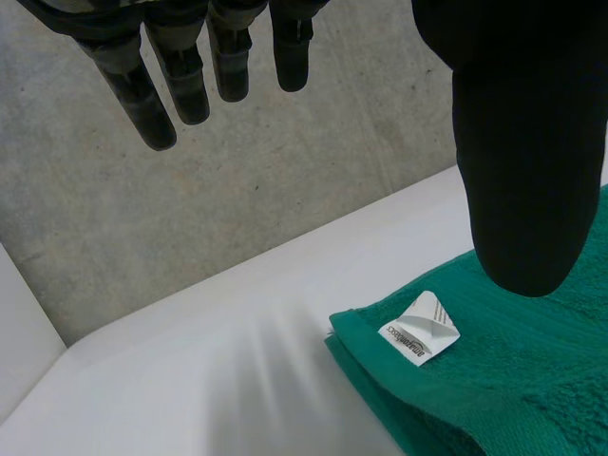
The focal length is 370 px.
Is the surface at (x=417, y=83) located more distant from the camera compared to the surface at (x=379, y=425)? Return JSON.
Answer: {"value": true}
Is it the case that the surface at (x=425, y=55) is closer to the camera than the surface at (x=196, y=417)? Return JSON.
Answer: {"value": false}
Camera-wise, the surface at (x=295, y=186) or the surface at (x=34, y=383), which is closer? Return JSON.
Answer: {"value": "surface at (x=34, y=383)"}
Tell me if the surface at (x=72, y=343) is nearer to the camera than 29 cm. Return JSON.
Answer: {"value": false}
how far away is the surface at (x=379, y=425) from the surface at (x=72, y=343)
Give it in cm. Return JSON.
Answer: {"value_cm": 53.6}
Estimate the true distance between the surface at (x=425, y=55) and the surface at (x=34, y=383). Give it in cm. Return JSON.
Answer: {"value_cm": 73.1}
